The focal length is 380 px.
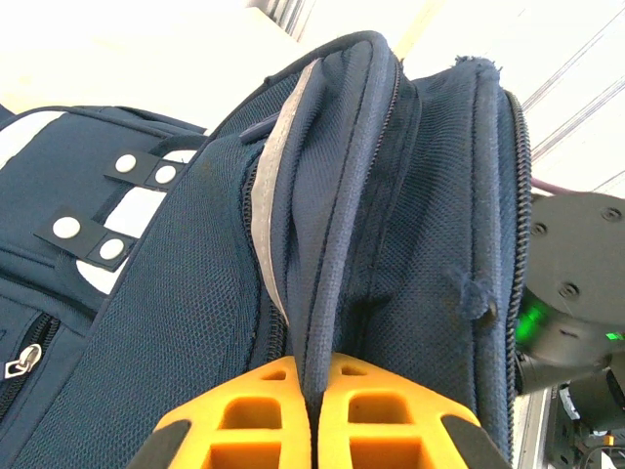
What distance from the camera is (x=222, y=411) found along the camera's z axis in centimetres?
6.7

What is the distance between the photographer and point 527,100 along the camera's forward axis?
2.044ft

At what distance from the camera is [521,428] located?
1.490 ft

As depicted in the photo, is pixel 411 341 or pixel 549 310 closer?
pixel 411 341

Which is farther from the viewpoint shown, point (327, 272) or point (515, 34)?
point (515, 34)

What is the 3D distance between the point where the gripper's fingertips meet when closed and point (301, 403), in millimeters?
25

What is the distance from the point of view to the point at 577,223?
14.1cm

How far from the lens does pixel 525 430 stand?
454 mm

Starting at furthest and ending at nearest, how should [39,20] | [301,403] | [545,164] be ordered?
[545,164] → [39,20] → [301,403]

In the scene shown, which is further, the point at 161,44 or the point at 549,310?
the point at 161,44

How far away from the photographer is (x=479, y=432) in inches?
2.30

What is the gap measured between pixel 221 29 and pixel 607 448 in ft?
2.650

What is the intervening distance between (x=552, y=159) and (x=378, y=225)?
2.258ft

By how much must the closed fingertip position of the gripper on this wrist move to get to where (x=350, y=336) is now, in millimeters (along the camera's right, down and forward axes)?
(9, -8, 6)

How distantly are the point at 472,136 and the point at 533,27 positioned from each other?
629 mm

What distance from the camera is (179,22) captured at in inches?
23.06

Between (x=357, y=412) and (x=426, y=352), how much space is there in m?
0.022

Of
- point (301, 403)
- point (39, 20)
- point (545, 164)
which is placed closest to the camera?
point (301, 403)

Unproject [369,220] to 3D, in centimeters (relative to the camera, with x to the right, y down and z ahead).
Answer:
(1.6, -0.4, 10.4)

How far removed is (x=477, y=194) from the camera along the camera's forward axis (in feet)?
0.289

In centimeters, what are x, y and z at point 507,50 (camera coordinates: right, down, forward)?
(31.4, -29.1, 60.0)

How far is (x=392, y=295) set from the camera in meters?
0.096

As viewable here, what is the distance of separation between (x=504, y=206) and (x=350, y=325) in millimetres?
48

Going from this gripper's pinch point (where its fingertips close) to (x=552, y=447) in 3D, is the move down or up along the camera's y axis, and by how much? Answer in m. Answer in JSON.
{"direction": "down", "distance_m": 0.220}

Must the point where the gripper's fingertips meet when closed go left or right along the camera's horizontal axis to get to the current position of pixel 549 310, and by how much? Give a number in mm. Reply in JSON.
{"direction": "right", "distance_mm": 80}

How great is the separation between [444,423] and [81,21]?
60.4 cm

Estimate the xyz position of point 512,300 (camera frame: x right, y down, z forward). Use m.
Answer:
(0.045, 0.015, 0.084)
